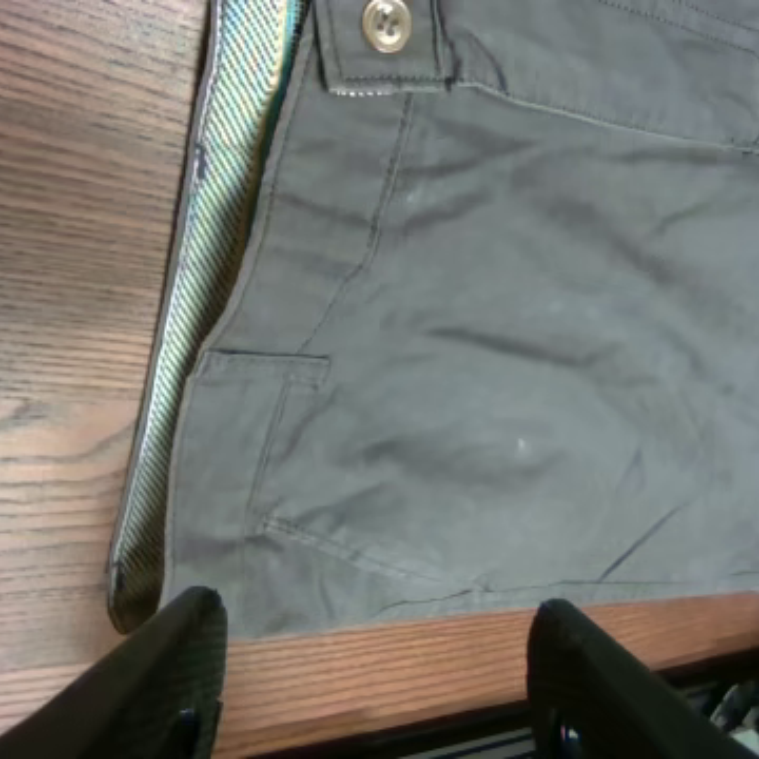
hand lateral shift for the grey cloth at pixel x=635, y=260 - Right: 4.4 in.
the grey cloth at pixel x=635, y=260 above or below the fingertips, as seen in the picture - Above.
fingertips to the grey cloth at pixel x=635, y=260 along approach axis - 8.9 in.
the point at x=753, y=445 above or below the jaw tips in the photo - Above.
